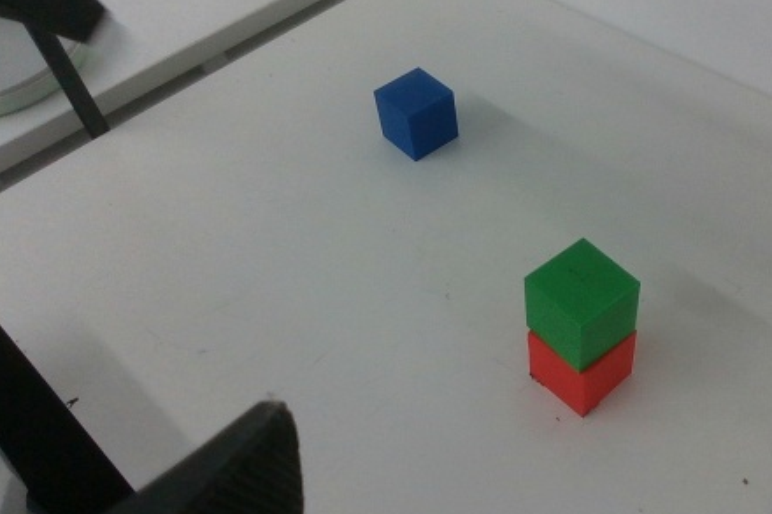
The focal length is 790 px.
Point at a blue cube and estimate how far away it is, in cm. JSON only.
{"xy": [416, 109], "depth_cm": 65.7}
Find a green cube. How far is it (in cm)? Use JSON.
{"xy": [579, 288], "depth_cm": 47.0}
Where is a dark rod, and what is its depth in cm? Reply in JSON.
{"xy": [88, 113], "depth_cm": 72.5}
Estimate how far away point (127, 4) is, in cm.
87.0
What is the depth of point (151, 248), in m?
0.65
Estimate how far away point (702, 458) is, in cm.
50.5
